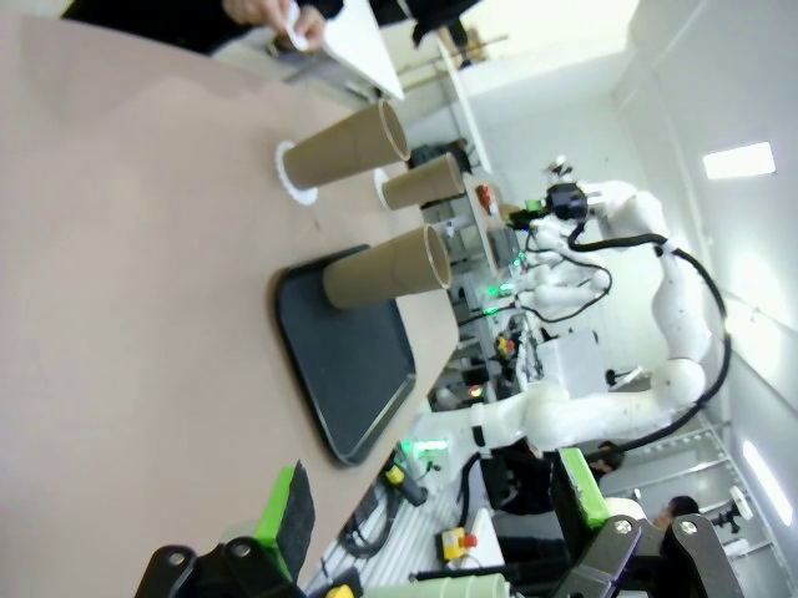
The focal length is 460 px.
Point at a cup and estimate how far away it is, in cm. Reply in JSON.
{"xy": [408, 264], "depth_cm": 55.7}
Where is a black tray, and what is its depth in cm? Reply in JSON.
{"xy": [353, 361], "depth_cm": 63.7}
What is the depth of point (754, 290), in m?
2.785
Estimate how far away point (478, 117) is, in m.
4.138
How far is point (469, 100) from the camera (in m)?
3.612
